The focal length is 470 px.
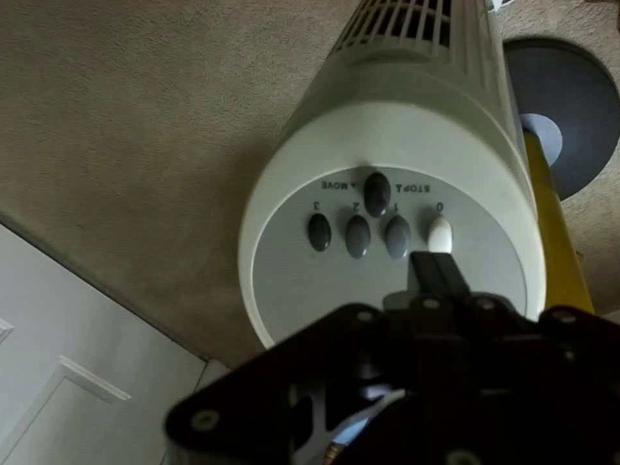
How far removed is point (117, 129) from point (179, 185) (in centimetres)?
18.2

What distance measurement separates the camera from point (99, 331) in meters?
1.388

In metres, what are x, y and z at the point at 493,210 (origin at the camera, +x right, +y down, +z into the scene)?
(0.075, -0.009, 0.188)

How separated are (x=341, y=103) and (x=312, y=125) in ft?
0.050

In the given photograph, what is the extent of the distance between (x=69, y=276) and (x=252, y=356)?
0.590 meters

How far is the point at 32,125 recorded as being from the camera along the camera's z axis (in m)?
1.161

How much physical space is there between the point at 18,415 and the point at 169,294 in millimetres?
455

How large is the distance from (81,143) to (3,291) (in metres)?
0.456

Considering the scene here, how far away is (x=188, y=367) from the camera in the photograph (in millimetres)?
1513

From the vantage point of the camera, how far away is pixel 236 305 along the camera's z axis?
4.590 feet

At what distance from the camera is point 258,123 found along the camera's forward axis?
102.5 centimetres

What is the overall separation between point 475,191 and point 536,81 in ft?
2.385

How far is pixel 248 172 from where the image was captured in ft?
3.626

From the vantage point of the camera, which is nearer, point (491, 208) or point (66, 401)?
point (491, 208)

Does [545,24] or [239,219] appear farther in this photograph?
[239,219]

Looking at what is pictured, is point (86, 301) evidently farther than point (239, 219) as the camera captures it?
Yes

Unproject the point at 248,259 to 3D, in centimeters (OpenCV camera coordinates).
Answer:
(-2.9, 1.3, 22.9)

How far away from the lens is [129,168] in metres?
1.176

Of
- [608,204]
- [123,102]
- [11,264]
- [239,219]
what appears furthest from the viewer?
[11,264]

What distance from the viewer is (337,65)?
0.244 meters

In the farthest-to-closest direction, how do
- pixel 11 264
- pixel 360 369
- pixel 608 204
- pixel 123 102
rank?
pixel 11 264, pixel 123 102, pixel 608 204, pixel 360 369

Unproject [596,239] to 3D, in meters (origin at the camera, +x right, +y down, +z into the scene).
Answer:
(0.618, 0.016, 0.986)

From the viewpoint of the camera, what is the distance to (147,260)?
1.360 metres
